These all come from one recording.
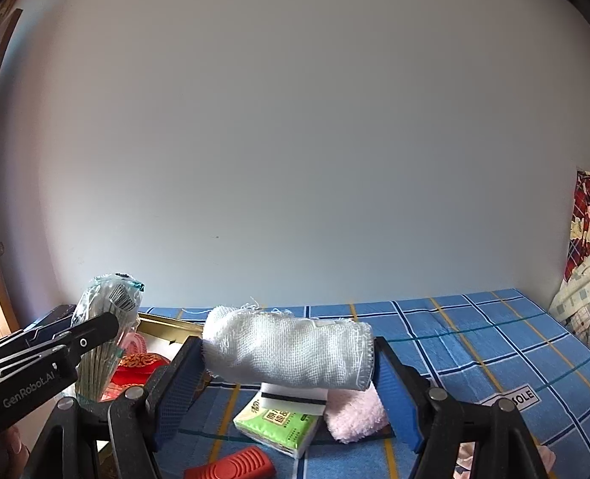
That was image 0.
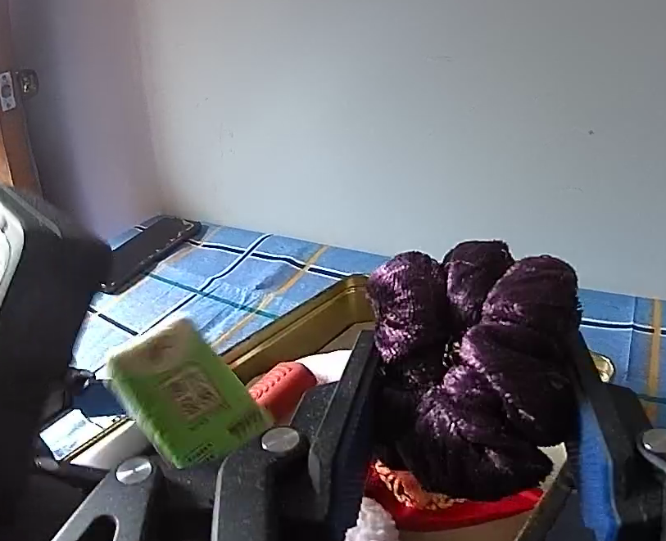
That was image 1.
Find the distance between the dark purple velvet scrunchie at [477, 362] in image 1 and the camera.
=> 9.4 centimetres
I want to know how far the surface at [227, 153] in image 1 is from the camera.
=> 57.3 centimetres
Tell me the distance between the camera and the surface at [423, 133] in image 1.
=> 42.7 centimetres
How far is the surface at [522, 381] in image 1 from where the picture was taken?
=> 8.8 centimetres
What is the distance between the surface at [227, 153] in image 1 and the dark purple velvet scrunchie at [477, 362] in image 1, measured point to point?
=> 52.6 centimetres
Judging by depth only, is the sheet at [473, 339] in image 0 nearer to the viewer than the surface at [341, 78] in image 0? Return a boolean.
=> true
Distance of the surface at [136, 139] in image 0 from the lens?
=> 41.0 centimetres
